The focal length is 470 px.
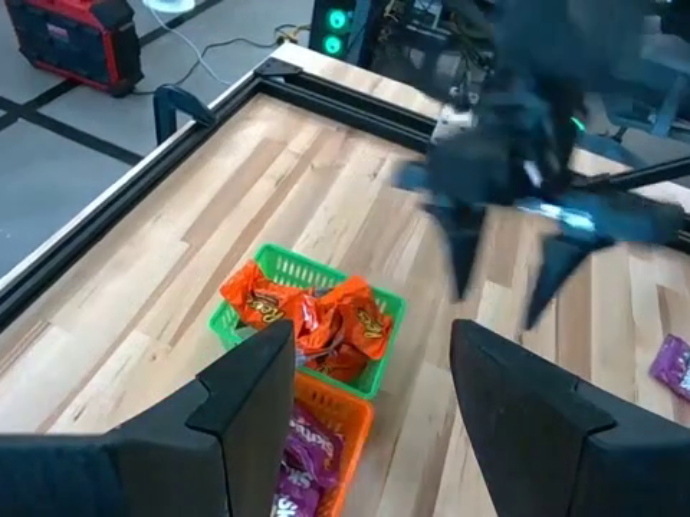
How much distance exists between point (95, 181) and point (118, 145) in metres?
0.23

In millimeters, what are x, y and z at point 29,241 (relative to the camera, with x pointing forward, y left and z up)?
(1491, 1032, 54)

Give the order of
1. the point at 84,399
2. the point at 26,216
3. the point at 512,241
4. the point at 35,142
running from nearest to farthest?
the point at 84,399, the point at 512,241, the point at 26,216, the point at 35,142

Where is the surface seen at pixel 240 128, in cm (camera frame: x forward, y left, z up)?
(66.7, 15.0, 18.7)

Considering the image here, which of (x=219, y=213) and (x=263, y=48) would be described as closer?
(x=219, y=213)

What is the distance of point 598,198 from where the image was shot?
26.2cm

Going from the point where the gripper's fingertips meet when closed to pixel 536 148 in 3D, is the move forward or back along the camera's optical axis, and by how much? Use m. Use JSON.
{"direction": "forward", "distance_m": 0.148}

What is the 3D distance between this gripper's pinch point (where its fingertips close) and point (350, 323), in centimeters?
31.2

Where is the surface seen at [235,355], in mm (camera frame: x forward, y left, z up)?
(83, 20, -17)

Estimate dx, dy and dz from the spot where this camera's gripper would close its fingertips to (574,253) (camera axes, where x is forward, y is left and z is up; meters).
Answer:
(0.164, -0.126, 0.023)

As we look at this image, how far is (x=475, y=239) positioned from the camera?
1.133ft

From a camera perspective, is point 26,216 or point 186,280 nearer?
point 186,280

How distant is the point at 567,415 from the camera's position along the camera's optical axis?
64 millimetres

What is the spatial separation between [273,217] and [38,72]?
217.5cm

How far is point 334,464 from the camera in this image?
366 mm

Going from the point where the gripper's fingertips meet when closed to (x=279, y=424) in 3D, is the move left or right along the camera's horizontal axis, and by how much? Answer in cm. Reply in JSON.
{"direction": "left", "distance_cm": 2.0}

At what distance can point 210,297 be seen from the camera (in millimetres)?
473

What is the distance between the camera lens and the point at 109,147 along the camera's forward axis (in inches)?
72.93

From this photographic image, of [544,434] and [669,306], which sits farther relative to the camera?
[669,306]

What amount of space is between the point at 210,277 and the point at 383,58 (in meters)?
2.33

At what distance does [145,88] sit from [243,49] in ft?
2.19

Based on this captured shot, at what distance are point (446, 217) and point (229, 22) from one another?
2.90 m

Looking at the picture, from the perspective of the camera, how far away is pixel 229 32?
2682 millimetres

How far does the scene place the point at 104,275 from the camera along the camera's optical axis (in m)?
0.47

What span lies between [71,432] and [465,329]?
40.2 cm

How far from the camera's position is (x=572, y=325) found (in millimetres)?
544

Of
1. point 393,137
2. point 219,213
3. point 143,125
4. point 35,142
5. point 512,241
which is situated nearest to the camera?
point 219,213
